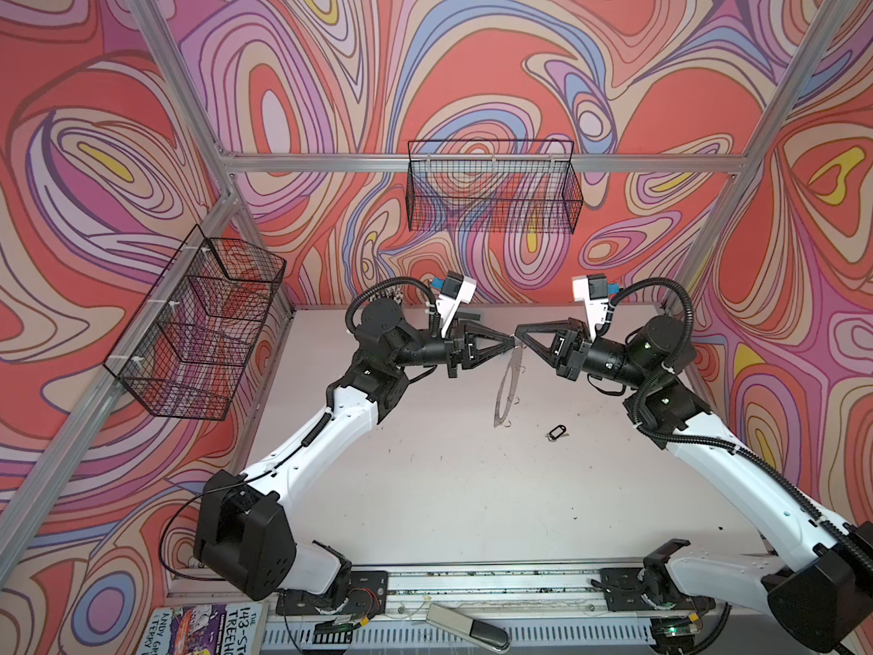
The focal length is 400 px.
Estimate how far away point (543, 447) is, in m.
0.95
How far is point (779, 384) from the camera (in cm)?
84.8
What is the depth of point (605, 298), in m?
0.56
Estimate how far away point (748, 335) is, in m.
0.94
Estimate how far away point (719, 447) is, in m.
0.49
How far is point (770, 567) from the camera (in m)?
0.50
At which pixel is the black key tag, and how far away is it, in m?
(555, 433), 0.963 m
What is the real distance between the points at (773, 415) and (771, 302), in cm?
24.6
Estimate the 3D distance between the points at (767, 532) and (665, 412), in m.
0.16
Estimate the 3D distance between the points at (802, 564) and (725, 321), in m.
0.75
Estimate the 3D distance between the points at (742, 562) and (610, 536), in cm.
31.3
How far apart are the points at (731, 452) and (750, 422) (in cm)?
59.3
